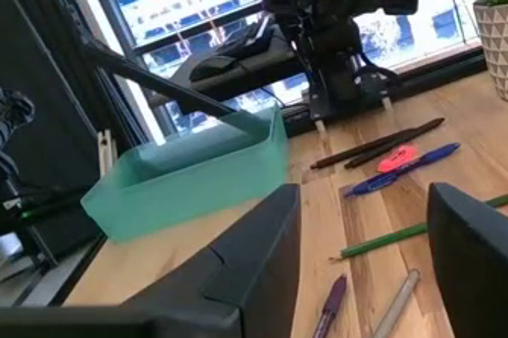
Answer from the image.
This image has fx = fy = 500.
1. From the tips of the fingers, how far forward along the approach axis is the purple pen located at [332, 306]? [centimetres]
20.3 centimetres
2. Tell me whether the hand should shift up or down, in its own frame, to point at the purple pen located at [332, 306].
down
